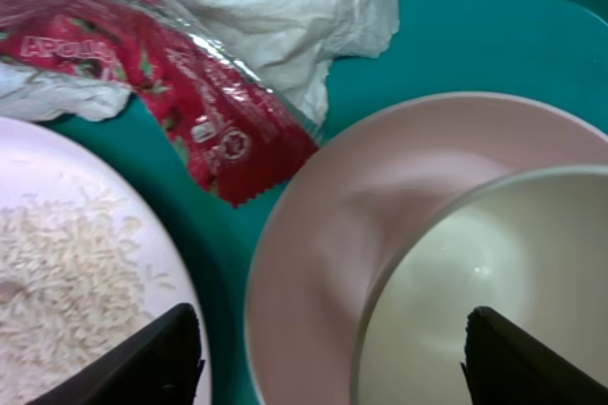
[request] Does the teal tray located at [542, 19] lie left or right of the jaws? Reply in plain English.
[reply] Right.
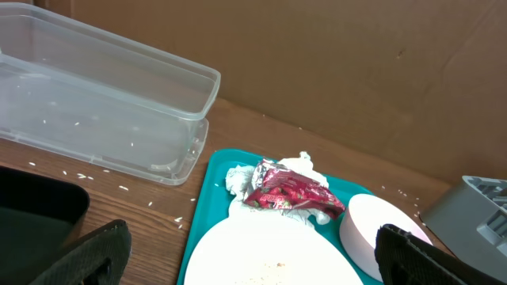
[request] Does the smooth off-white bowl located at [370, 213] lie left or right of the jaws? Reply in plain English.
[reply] Right.
